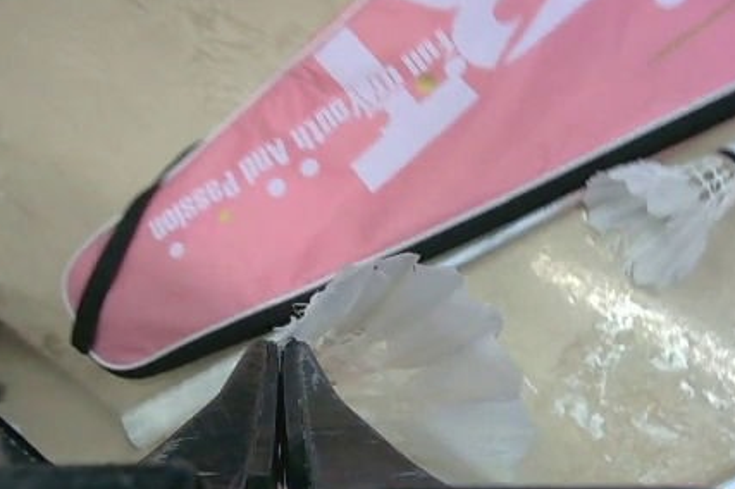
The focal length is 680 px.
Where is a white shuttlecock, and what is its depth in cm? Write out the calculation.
Position in the image: (660, 210)
Edges: (675, 166), (694, 266)
Span in pixels = sqrt((694 - 675)^2 + (266 - 166)^2) = 102 px
Actual span: about 4.9 cm
Distance from the camera = focal length * actual span / span in pixels = 680 * 4.9 / 102 = 32.7 cm
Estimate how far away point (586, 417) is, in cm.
36.3
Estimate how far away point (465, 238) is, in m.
0.385
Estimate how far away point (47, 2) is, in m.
0.552
